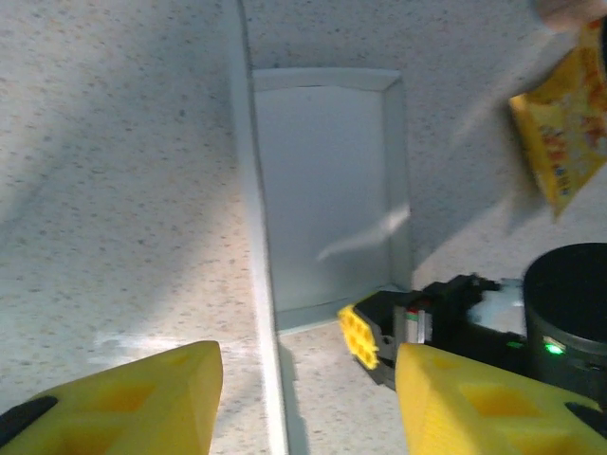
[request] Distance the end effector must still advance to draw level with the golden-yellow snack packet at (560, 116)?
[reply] 12 in
